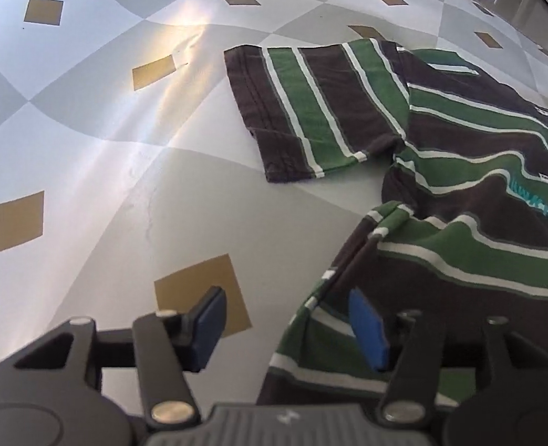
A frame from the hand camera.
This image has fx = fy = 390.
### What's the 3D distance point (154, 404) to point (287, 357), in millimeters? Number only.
115

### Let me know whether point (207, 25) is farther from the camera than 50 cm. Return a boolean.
False

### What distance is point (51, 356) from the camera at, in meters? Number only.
0.085

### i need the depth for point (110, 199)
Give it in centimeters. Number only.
25.1

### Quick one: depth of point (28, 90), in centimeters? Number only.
30.6

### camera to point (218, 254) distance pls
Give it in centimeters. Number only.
21.4

